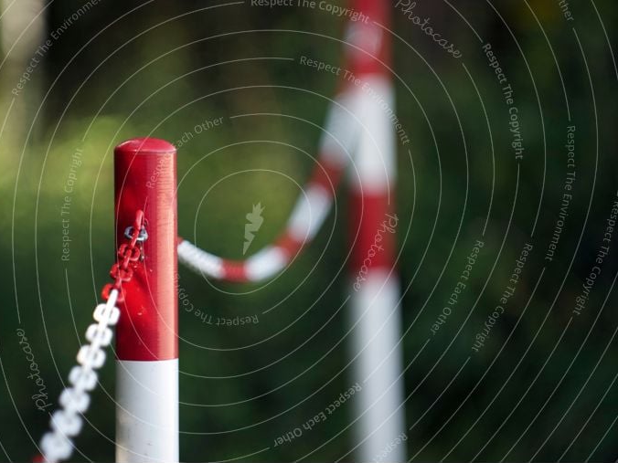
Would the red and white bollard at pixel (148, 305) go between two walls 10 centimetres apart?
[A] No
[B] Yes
B
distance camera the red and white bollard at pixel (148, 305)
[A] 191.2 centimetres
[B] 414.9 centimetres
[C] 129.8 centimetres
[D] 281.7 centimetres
C
